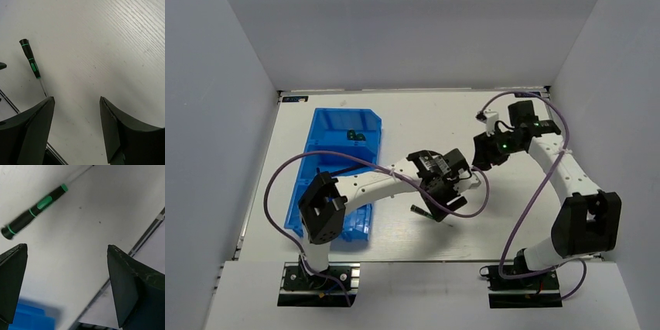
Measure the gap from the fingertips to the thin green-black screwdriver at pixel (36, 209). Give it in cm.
Approx. 8.4 cm

